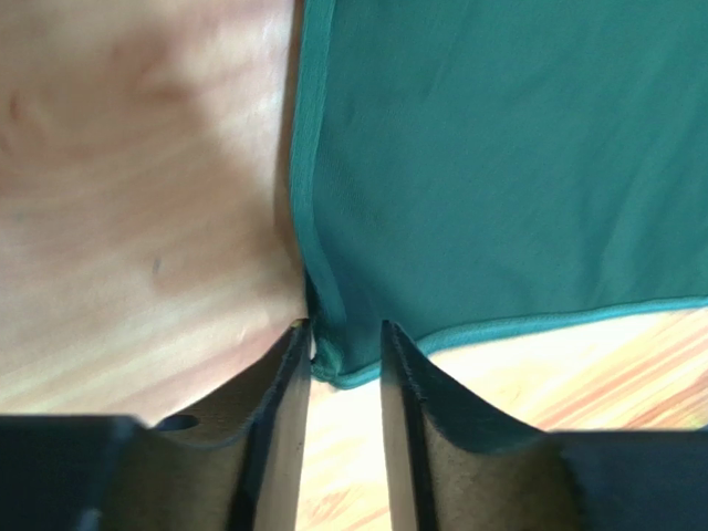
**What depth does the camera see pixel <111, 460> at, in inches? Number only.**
1.3

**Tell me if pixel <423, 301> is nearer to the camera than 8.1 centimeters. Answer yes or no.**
No

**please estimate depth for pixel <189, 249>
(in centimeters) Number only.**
13.9

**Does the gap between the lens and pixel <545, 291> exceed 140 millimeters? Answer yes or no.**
Yes

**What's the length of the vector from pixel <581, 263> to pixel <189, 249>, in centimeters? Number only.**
16.5

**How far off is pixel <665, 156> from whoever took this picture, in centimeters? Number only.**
20.0

